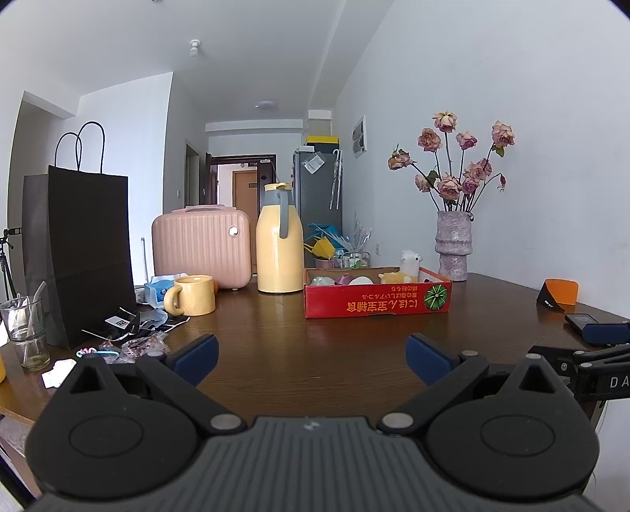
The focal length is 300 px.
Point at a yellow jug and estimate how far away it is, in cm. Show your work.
Location: (278, 239)
Opposite edges: (256, 239), (302, 238)
Size in the image = sqrt((302 - 256)^2 + (239 - 238)^2) = 46 px
Actual size ≈ 13.4 cm
Distance = focal length * actual size / size in the image = 300 * 13.4 / 46 = 87.4 cm
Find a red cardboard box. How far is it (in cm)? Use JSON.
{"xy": [378, 300], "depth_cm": 60.4}
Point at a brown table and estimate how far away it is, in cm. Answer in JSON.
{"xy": [295, 354], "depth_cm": 43.8}
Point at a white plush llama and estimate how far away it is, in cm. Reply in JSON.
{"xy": [410, 261], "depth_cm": 76.6}
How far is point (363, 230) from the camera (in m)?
2.698
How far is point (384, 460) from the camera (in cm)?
4.5
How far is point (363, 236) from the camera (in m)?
2.739
